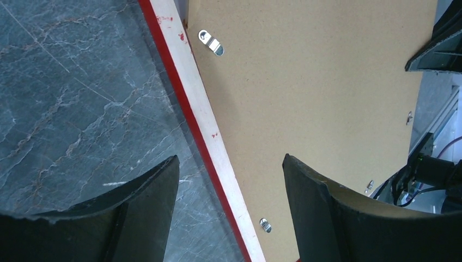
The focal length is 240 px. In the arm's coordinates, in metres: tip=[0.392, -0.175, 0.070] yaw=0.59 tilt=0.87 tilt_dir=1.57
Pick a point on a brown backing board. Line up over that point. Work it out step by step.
Brown backing board: at (311, 89)
Where the gripper would land: (196, 144)
Gap right in the picture ≈ 0.124 m
Gap up in the picture ≈ 0.043 m
Picture right, in the arm's axes = (cos(yaw), sin(yaw)) = (cos(0.59), sin(0.59)) = (0.831, 0.556)
Picture up, in the arm's axes = (-sin(yaw), cos(yaw)) = (-0.556, 0.831)
Move = gap right × picture right + gap up × picture up = 0.124 × (0.831, 0.556) + 0.043 × (-0.556, 0.831) = (0.079, 0.105) m
New position = tip + move = (0.392, -0.175) + (0.079, 0.105) = (0.471, -0.070) m
Distance to move = √(0.079² + 0.105²) = 0.131 m
Lined up already (within 0.02 m)? 0.131 ≥ 0.02, so no
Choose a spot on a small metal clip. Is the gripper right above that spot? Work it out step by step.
Small metal clip: at (207, 39)
Where the gripper would land: (196, 144)
Gap right in the picture ≈ 0.007 m
Gap up in the picture ≈ 0.081 m
Picture right, in the arm's axes = (cos(yaw), sin(yaw)) = (cos(0.59), sin(0.59)) = (0.831, 0.556)
Picture up, in the arm's axes = (-sin(yaw), cos(yaw)) = (-0.556, 0.831)
Move = gap right × picture right + gap up × picture up = 0.007 × (0.831, 0.556) + 0.081 × (-0.556, 0.831) = (-0.039, 0.071) m
New position = tip + move = (0.392, -0.175) + (-0.039, 0.071) = (0.353, -0.104) m
Distance to move = √((-0.039)² + 0.071²) = 0.081 m
Lined up (within 0.02 m)? 0.081 ≥ 0.02, so no
